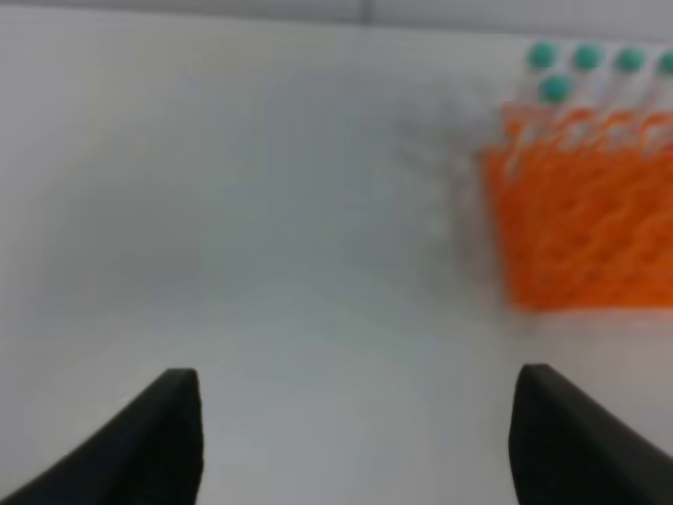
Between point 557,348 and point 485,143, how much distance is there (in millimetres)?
198

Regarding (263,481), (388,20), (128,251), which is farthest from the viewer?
(388,20)

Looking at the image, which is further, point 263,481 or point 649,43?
point 649,43

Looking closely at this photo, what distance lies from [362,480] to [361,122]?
304 millimetres

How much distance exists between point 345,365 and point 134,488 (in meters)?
0.317

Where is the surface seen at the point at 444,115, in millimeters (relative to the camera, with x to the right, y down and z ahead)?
(91, -127, 572)

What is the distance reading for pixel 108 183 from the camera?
1.585 ft

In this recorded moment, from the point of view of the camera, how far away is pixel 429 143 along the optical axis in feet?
1.801

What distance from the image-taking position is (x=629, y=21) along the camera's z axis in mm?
735

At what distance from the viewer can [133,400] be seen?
0.107m

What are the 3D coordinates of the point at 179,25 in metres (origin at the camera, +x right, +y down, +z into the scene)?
(-0.153, -0.217, 0.604)

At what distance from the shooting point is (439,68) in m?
0.609

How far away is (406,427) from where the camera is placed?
0.401 m

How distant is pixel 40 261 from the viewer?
0.438 meters

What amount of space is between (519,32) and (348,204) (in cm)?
36.9

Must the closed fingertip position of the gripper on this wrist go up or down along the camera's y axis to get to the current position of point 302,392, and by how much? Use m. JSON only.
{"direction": "down", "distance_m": 0.056}

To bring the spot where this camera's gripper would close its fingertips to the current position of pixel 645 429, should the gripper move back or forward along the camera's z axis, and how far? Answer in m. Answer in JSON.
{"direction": "back", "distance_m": 0.029}

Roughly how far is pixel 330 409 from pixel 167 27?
1.311 feet

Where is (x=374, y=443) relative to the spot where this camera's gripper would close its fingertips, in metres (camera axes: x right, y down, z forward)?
(0.016, 0.084, 0.269)

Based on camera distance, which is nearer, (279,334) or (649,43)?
(279,334)

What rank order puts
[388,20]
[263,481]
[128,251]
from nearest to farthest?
[263,481] < [128,251] < [388,20]

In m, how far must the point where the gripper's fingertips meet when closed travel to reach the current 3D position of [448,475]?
0.287

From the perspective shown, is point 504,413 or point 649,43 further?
point 649,43

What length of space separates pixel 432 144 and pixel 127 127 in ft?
0.830

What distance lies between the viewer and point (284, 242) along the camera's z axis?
471 millimetres

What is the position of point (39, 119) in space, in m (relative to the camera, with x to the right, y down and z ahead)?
(-0.242, -0.110, 0.514)

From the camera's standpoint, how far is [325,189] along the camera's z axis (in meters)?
0.505
